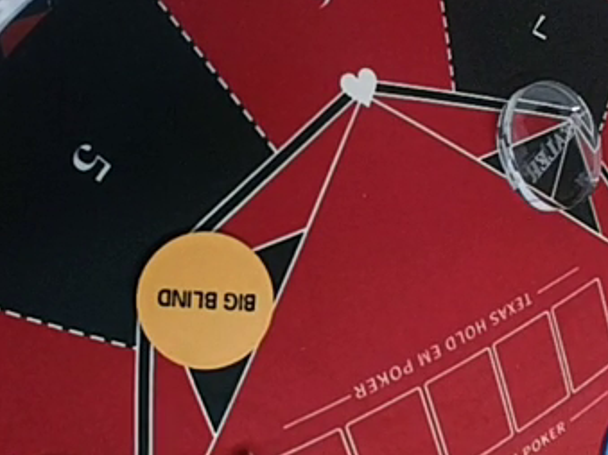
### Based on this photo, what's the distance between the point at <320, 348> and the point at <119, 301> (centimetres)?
My estimate is 7.7 cm.

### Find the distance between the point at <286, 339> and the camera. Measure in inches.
8.8 in from the camera.

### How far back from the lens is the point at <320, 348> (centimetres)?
Estimated at 22.6 cm.

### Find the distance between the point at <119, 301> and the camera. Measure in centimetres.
I'd say 20.3 cm.

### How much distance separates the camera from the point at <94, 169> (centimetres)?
The camera is 20.3 cm from the point at <94, 169>.

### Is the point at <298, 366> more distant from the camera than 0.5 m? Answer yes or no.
No

